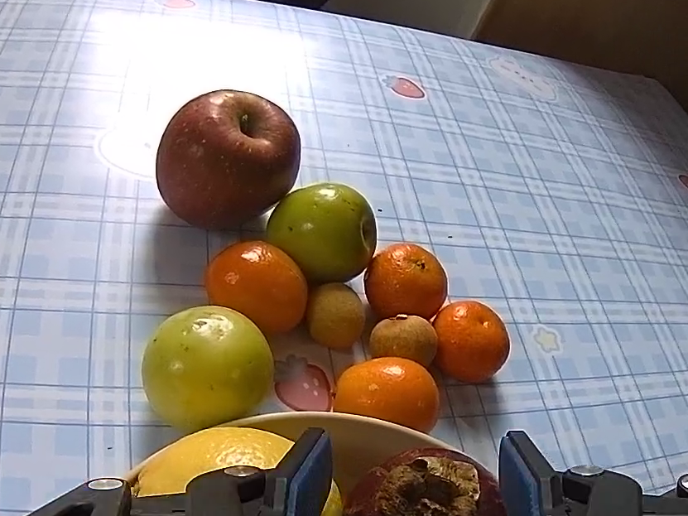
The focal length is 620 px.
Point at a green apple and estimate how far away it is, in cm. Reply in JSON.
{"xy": [323, 227], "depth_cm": 25.8}
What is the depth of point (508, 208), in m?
0.378
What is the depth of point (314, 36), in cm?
42.3
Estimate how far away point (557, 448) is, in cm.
28.1
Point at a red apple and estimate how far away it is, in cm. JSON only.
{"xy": [226, 160], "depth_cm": 24.1}
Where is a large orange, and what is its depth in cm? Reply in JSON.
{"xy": [469, 331], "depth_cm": 26.8}
